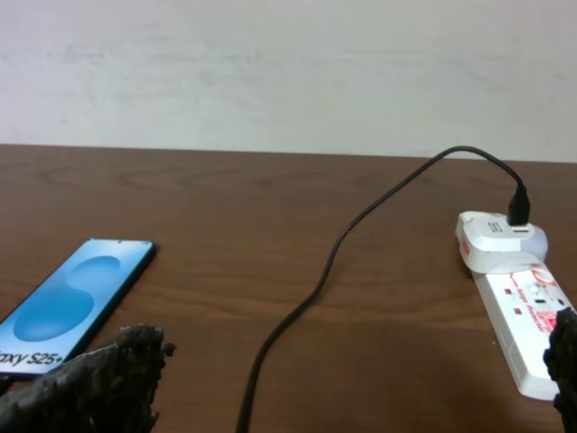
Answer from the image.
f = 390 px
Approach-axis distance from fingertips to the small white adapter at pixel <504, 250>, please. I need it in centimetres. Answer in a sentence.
The approach-axis offset between the TCP and the small white adapter at pixel <504, 250> is 22 centimetres.
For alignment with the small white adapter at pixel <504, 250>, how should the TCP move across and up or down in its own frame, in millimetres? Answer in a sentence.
In the gripper's frame, pointing the fingers straight at the small white adapter at pixel <504, 250> calls for a shift of 136 millimetres to the right and 95 millimetres down.
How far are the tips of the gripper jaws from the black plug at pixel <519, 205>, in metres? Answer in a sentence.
The black plug at pixel <519, 205> lies roughly 0.29 metres from the fingertips.
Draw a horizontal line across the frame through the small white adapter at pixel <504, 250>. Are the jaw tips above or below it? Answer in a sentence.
The jaw tips appear below the small white adapter at pixel <504, 250> in the frame.
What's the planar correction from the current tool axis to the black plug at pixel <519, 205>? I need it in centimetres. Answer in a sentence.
The in-plane displacement from the gripper axis to the black plug at pixel <519, 205> amounts to 15 centimetres to the right and 6 centimetres down.
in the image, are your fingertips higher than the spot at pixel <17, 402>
Yes.
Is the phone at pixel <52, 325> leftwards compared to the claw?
Yes.
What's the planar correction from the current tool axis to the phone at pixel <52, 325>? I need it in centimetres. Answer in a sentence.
In gripper coordinates, pointing the fingers straight at the phone at pixel <52, 325> calls for a shift of 23 centimetres to the left and 13 centimetres down.
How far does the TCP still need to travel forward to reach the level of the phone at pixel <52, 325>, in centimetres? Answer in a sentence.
The forward offset of the phone at pixel <52, 325> from the gripper's fingertips along the gripper's axis is 16 centimetres.
